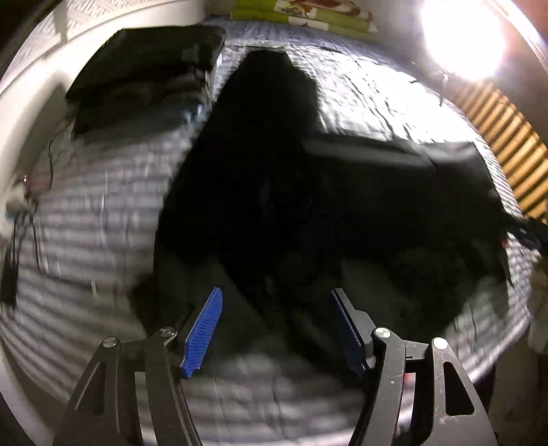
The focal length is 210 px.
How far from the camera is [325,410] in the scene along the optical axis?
160 millimetres

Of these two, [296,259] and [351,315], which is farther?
[296,259]

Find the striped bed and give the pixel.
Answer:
(85,213)

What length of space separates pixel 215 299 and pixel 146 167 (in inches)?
9.68

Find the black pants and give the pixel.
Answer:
(308, 191)

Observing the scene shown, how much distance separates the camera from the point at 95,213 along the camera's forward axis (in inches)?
8.47

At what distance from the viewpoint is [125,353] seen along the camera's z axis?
0.062 m

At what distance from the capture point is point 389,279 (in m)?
0.223

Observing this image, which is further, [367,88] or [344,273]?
[367,88]

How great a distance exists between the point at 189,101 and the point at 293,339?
0.327 meters

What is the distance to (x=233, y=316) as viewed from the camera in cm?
19.4

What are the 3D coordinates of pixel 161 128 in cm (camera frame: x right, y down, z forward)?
(-17.5, -16.3, 26.2)

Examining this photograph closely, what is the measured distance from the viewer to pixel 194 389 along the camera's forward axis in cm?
15.9

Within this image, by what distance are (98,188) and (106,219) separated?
6.5 cm

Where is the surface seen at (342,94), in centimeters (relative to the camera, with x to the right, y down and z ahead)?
(15.4, -31.6, 38.3)

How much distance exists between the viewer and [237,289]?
204mm

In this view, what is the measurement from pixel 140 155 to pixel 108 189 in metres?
0.072

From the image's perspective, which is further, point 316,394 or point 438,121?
point 438,121

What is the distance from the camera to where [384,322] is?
20.3 centimetres
